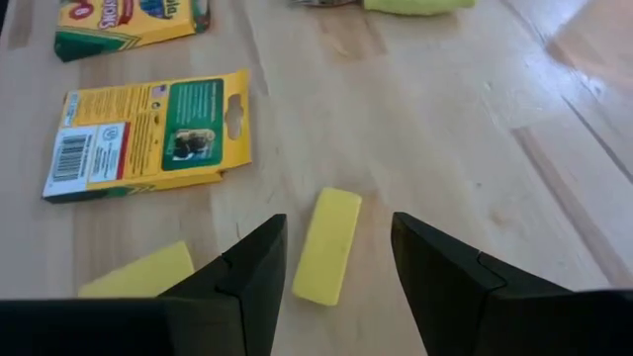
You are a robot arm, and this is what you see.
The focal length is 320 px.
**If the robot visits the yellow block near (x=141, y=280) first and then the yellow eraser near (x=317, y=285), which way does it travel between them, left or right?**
right

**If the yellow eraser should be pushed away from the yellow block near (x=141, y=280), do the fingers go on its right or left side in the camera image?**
left

